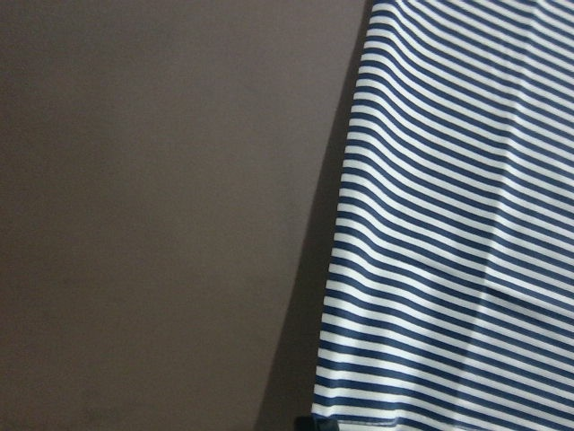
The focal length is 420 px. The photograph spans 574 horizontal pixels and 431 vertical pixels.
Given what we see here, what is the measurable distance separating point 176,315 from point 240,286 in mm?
29

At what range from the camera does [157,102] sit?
0.586ft

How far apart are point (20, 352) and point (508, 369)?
8.19 inches

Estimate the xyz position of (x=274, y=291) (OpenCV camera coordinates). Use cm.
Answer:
(-0.5, 3.2, 18.0)

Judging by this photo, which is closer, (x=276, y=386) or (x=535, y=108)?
(x=276, y=386)

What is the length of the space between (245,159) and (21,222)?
0.308ft

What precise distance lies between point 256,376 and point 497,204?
0.136m

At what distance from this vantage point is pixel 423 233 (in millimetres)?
191

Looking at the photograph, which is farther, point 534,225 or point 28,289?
point 534,225

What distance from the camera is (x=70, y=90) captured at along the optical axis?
6.85 inches

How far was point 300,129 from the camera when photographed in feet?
0.613

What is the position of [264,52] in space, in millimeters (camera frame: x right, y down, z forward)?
(-10, -74, 187)

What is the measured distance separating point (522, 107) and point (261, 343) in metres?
0.168

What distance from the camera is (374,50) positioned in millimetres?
193

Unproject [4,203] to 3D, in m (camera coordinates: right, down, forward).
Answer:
(-0.114, -0.006, 0.167)

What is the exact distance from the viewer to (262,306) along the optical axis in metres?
0.178

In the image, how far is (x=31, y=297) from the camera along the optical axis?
0.167 metres

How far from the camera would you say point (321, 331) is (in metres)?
0.174

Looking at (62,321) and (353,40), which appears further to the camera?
(353,40)

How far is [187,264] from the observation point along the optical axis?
0.175 meters

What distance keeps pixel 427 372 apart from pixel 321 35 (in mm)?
158
